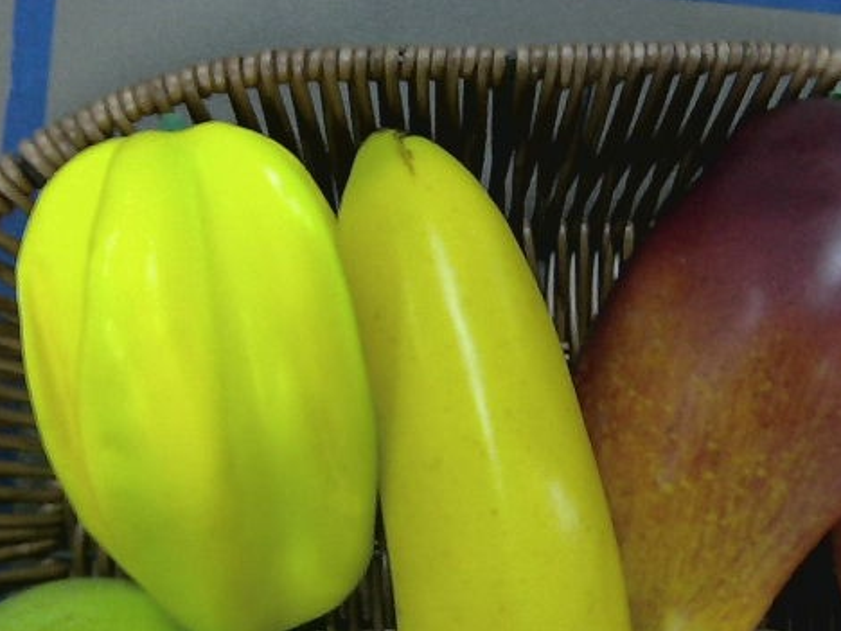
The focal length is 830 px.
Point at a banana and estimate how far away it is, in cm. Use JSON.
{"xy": [493, 504], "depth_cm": 13.2}
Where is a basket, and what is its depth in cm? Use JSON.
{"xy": [584, 139], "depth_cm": 19.1}
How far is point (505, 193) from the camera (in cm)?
20.6
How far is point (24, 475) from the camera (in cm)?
19.5
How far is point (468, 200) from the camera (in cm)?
14.8
